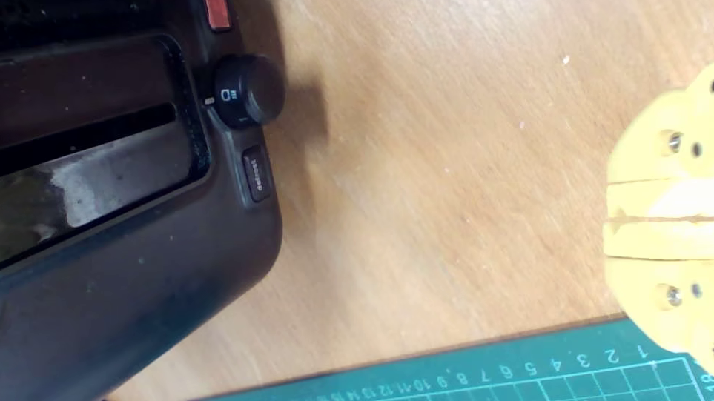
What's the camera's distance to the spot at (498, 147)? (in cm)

29.4

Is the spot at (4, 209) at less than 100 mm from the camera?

No.

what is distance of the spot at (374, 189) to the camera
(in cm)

33.7

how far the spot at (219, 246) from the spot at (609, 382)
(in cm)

21.9

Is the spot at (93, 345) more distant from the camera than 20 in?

No.

